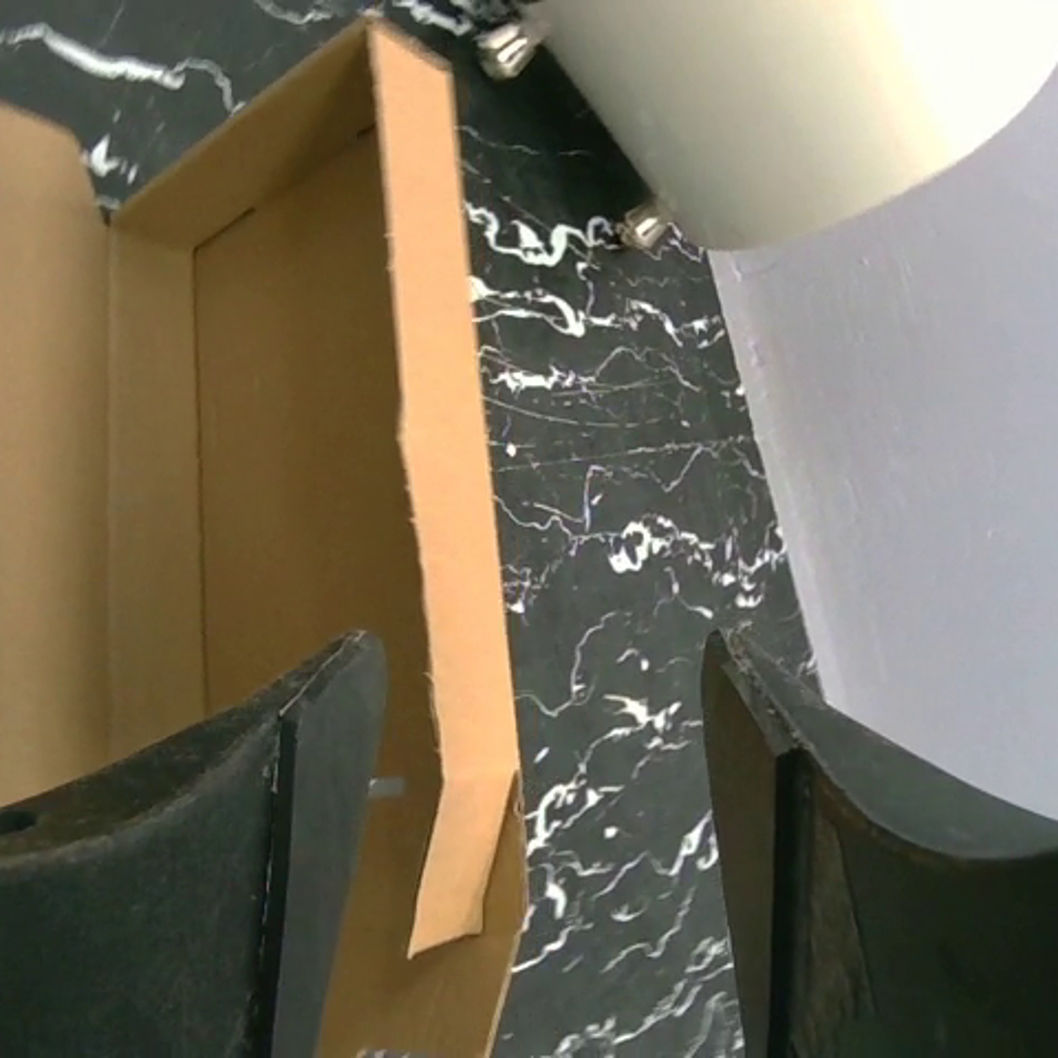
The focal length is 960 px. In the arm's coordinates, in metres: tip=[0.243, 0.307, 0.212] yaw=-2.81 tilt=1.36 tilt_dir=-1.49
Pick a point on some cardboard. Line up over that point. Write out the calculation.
Cardboard: at (69, 452)
Where the gripper would land: (29, 770)
Gap right in the picture ≈ -0.007 m, after correcting for the viewing angle (in raw pixels, the point is right of the landing spot)
Gap up in the picture ≈ 0.096 m
Picture right, in the arm's axes = (cos(yaw), sin(yaw)) = (cos(-2.81), sin(-2.81)) = (-0.946, -0.326)
Picture up, in the arm's axes = (-sin(yaw), cos(yaw)) = (0.326, -0.946)
Move = gap right × picture right + gap up × picture up = -0.007 × (-0.946, -0.326) + 0.096 × (0.326, -0.946) = (0.038, -0.089) m
Goal = tip + move = (0.243, 0.307) + (0.038, -0.089) = (0.281, 0.218) m
Distance to move = √(0.038² + (-0.089)²) = 0.097 m
Already lined up (within 0.02 m)? 0.097 ≥ 0.02, so no
